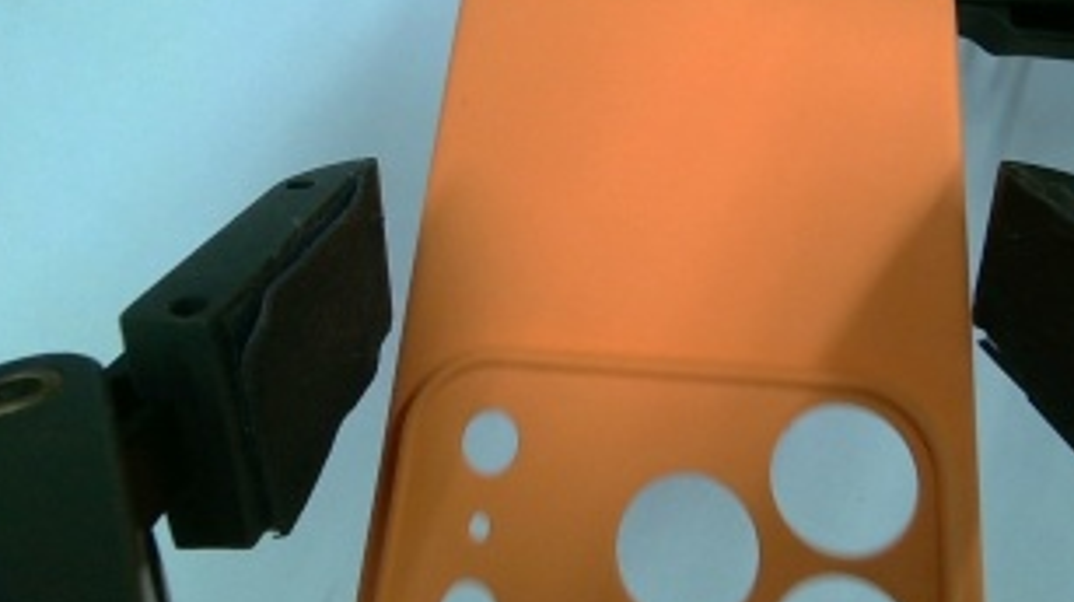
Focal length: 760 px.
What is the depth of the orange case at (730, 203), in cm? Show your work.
Actual size ≈ 6.2 cm
Endpoints: (428, 203), (963, 203)
Apparent size = 963 − 428 = 535 px
Depth = focal length × actual size ÷ apparent size = 760 × 6.2 ÷ 535 = 8.8 cm
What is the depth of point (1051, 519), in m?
0.228
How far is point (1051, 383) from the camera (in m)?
0.079
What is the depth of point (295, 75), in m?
0.229
